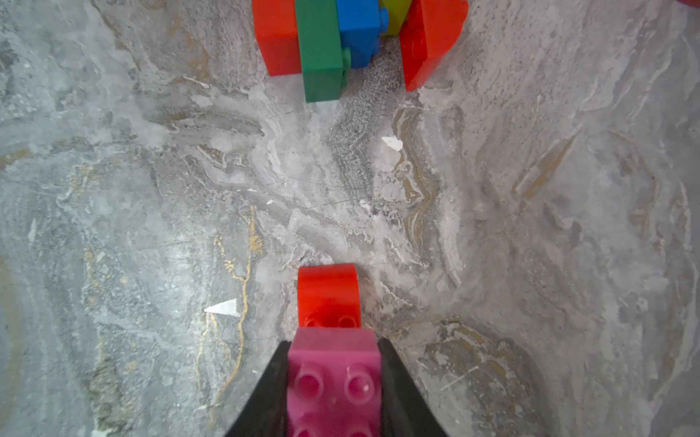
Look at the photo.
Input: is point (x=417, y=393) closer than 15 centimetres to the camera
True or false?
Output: True.
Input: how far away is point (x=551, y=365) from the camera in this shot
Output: 14.9 centimetres.
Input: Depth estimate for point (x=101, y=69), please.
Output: 13.6 centimetres.
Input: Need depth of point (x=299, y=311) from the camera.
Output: 12.0 centimetres.
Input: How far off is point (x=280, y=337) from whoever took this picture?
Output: 14.1 centimetres.
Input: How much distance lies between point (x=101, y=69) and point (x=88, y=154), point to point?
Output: 4.5 centimetres.
